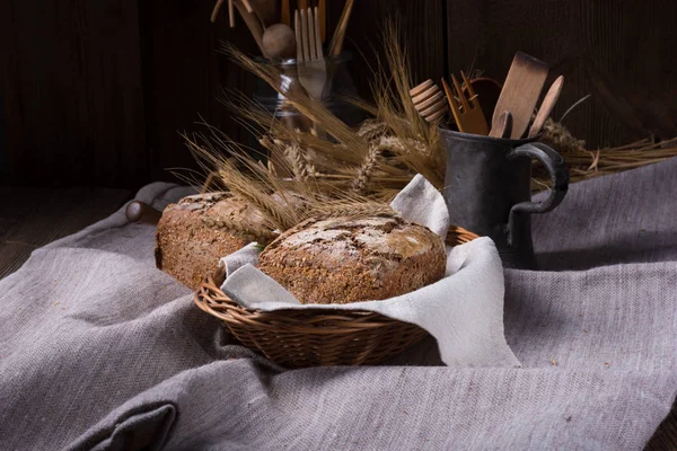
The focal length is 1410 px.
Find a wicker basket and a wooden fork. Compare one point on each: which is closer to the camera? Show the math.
Wicker basket: pixel (314, 328), depth ≈ 135.1 cm
Wooden fork: pixel (310, 53), depth ≈ 181.8 cm
Depths: 135.1 < 181.8
Closer: wicker basket
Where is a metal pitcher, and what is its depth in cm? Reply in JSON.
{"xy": [499, 189], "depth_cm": 162.2}
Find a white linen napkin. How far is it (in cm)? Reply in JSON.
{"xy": [427, 306], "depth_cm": 136.4}
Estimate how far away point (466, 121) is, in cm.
164.1
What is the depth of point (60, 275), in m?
1.677
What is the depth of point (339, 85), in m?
1.875
